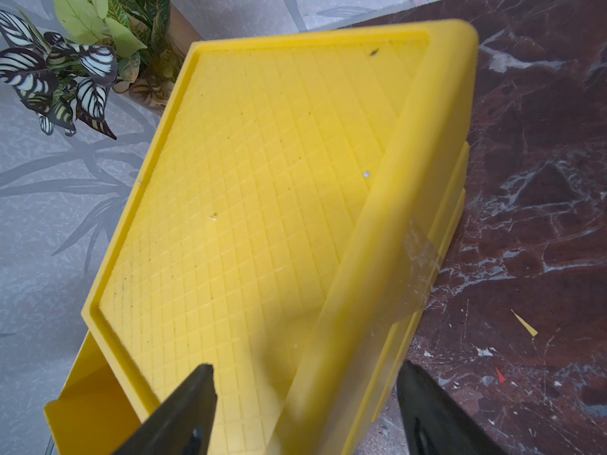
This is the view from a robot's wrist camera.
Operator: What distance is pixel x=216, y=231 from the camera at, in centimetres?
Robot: 13.7
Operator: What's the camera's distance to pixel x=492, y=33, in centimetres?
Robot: 30.0
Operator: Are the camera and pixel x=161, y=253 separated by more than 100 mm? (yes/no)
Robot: yes
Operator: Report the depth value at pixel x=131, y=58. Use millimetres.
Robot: 334
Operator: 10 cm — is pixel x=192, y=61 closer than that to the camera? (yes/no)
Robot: no
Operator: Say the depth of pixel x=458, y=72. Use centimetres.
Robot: 8.9
